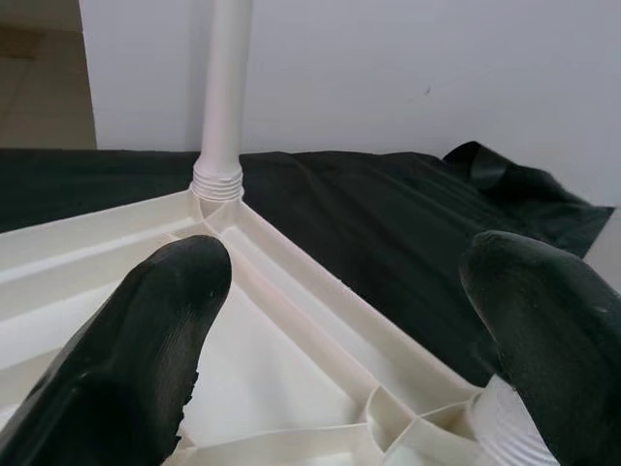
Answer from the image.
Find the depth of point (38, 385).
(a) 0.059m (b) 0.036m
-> a
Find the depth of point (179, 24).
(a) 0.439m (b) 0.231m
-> a
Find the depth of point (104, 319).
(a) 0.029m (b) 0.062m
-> b
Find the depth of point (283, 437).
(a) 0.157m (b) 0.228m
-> b
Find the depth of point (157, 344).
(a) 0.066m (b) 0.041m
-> a
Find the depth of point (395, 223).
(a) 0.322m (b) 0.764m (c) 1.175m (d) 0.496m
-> d
